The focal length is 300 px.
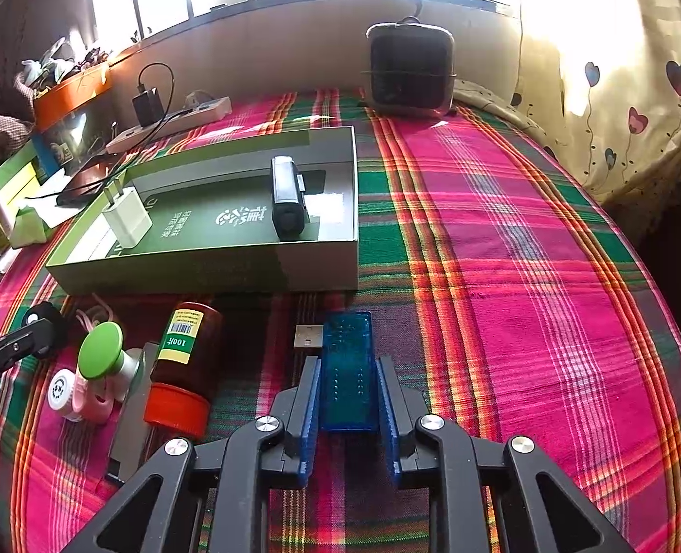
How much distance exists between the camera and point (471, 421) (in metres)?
0.107

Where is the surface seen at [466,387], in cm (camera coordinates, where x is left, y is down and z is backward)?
(-5.6, 4.9, -11.8)

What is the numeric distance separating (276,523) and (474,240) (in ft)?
0.623

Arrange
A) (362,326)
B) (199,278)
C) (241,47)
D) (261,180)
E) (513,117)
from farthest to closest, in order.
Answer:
(241,47)
(513,117)
(261,180)
(199,278)
(362,326)

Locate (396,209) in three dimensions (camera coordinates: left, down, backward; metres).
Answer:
(-0.039, -0.047, -0.205)

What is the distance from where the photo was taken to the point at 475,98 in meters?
0.398

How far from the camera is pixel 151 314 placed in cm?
15.6

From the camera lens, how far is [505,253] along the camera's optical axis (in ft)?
0.562

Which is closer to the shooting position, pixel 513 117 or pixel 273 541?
pixel 273 541

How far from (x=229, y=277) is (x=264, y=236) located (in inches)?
1.95

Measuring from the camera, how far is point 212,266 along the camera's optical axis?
146mm

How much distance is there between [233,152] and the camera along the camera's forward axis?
0.243m

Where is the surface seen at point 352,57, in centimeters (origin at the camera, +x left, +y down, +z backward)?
(-2.2, -41.6, -45.6)

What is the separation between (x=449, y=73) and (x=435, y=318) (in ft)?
1.075

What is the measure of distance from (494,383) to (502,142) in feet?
1.018

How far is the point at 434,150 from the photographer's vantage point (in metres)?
0.275

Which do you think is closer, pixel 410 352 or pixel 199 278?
pixel 410 352

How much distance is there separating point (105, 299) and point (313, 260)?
16.1 centimetres

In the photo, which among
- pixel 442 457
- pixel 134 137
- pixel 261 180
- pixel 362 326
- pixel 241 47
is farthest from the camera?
pixel 241 47

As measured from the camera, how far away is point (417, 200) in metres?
0.214

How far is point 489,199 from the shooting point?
8.40 inches

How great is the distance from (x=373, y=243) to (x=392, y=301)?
45 mm

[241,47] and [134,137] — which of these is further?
[241,47]
